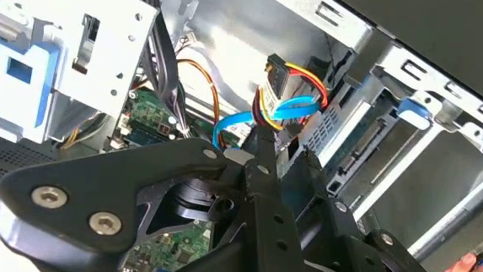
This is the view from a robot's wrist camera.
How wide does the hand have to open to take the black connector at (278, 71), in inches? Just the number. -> 0.5
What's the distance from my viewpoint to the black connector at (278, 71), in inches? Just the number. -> 7.7
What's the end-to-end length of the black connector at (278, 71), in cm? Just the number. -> 2.3
